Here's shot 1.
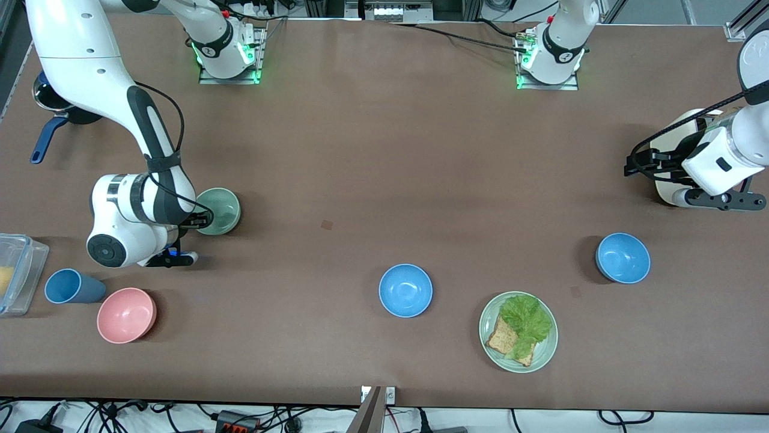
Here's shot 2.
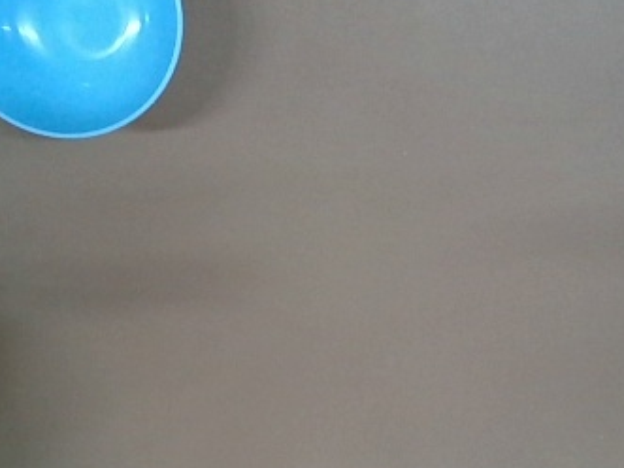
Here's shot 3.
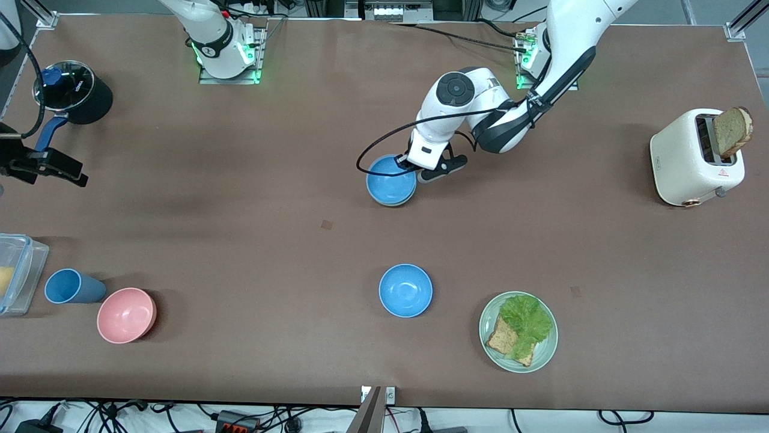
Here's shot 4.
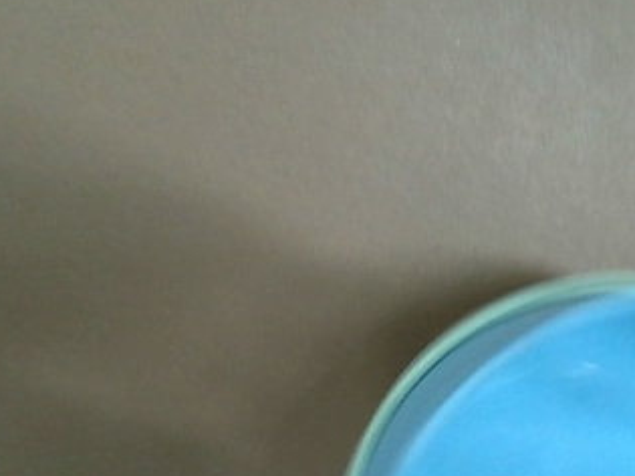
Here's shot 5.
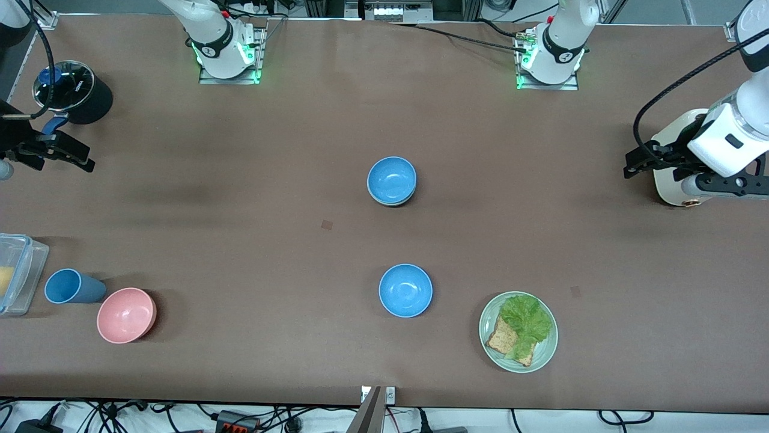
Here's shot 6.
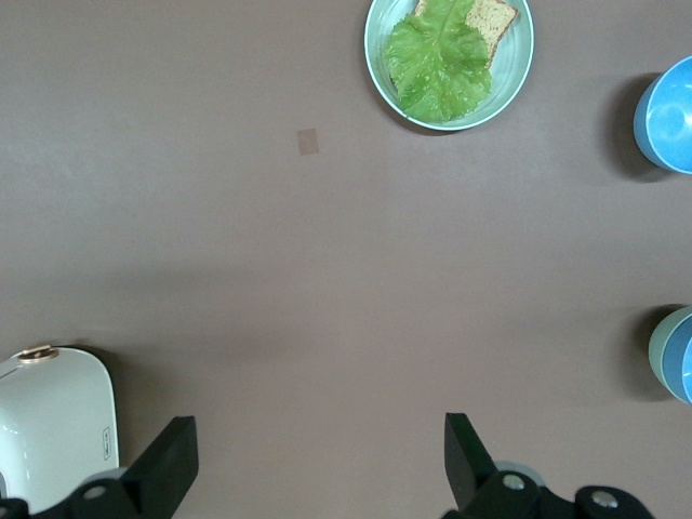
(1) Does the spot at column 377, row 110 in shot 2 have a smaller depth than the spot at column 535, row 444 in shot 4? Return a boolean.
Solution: false
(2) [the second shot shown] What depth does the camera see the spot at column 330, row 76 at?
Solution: 18.7in
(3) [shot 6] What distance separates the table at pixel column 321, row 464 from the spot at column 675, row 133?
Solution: 24.7in
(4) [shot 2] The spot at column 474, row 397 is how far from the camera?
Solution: 21.8in
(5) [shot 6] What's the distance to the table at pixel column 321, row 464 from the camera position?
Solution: 23.0in
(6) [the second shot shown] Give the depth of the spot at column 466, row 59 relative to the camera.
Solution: 18.7in
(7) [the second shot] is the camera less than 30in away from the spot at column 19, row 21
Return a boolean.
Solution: true
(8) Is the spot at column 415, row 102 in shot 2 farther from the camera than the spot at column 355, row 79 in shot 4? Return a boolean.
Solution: true
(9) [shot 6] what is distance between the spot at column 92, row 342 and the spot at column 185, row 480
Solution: 19.5in
